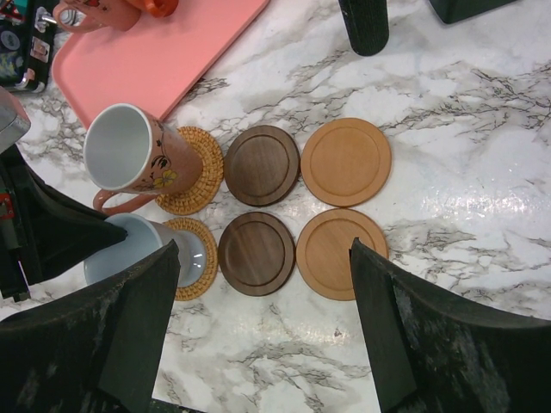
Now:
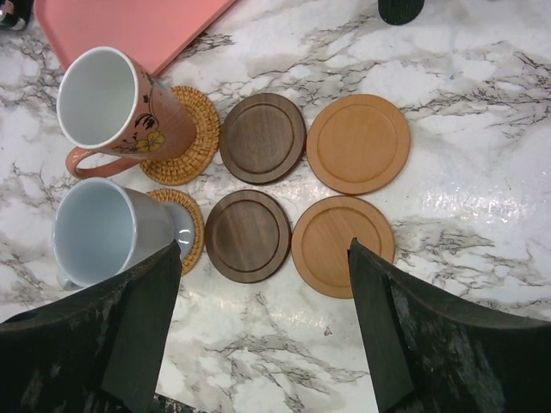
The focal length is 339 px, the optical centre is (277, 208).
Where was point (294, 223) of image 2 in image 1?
[296, 237]
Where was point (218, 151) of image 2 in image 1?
[223, 181]
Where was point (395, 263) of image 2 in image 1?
[393, 263]
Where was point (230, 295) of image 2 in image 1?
[246, 309]
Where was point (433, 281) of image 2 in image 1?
[426, 276]
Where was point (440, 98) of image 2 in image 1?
[412, 114]
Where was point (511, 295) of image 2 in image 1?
[496, 281]
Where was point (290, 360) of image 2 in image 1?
[306, 362]
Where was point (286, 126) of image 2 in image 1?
[281, 153]
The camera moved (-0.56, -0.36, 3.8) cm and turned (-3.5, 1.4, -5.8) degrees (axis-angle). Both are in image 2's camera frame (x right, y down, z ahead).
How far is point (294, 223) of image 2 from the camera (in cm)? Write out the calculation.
Match in image 1: (296, 237)
Lens distortion: small
With the camera's turn undone = (296, 237) rotated by (3.5, -1.4, 5.8) degrees = (286, 218)
Parallax in x = 286 - 294 = -8 px, too small to triangulate
Depth by eye ≈ 31.7 cm
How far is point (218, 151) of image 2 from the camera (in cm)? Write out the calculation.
Match in image 1: (223, 181)
Lens distortion: small
With the camera's turn undone = (223, 181) rotated by (3.5, -1.4, 5.8) degrees = (218, 154)
Parallax in y = 154 - 151 = 3 px, too small to triangulate
Depth by eye ≈ 34.9 cm
